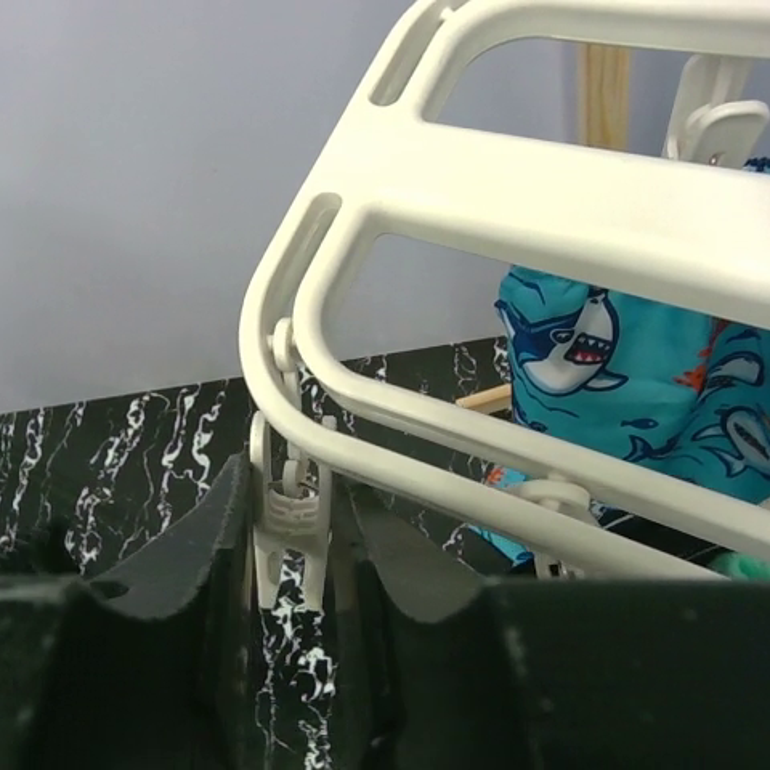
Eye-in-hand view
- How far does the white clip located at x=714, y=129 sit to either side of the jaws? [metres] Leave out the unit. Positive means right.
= +0.105
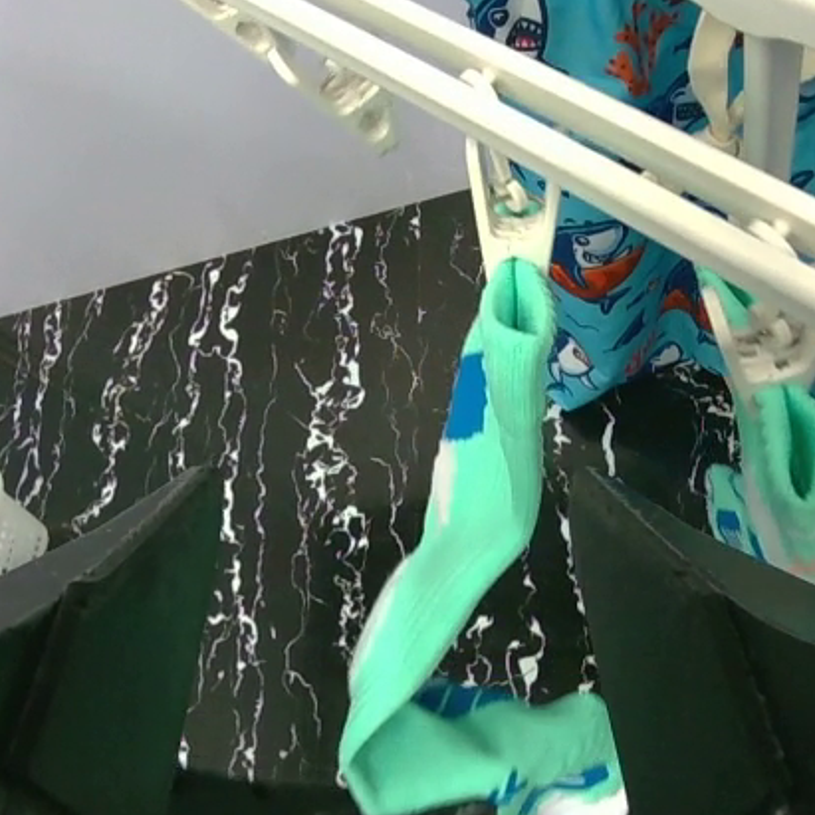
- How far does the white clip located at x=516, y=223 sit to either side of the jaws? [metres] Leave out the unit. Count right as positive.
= +0.031
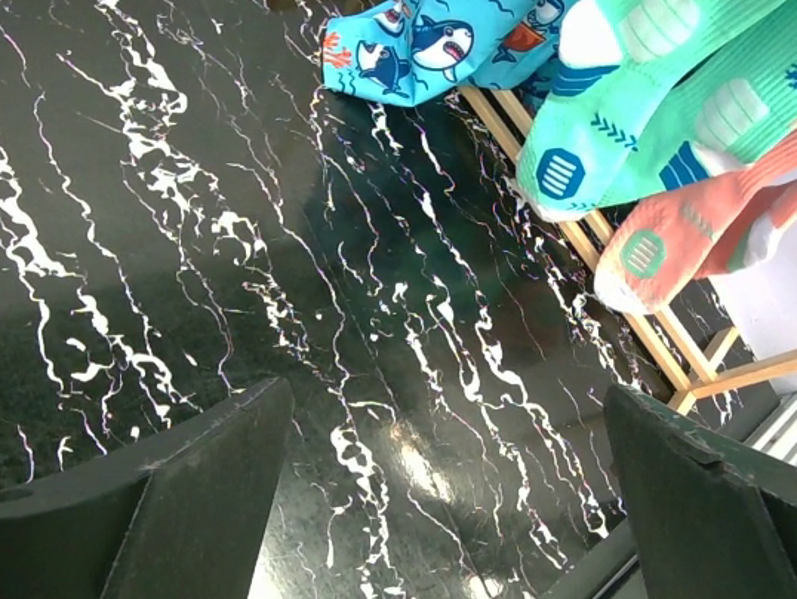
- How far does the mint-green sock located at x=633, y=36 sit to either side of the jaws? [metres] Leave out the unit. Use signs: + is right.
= +0.130
